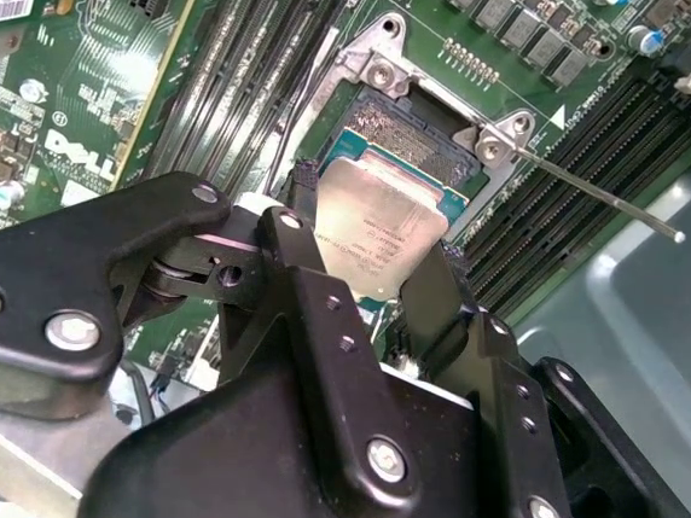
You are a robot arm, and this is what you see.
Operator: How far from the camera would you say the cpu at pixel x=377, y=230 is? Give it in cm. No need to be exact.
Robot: From the viewpoint of this photo, the cpu at pixel x=377, y=230 is 15 centimeters away.
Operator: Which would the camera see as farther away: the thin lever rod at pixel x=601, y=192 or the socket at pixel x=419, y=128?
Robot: From the camera's viewpoint, the farther of the thin lever rod at pixel x=601, y=192 and the socket at pixel x=419, y=128 is the socket.
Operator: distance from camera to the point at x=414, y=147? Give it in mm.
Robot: Looking through the camera, the point at x=414, y=147 is about 170 millimeters away.
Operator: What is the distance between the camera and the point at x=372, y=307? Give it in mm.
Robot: The point at x=372, y=307 sits 168 millimeters from the camera.
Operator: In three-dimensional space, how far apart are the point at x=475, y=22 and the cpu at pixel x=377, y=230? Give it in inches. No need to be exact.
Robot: The real-world distance between the point at x=475, y=22 and the cpu at pixel x=377, y=230 is approximately 3 inches.
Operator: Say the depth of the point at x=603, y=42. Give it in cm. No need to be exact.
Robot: Relative to the camera, the point at x=603, y=42 sits at a depth of 15 centimeters.
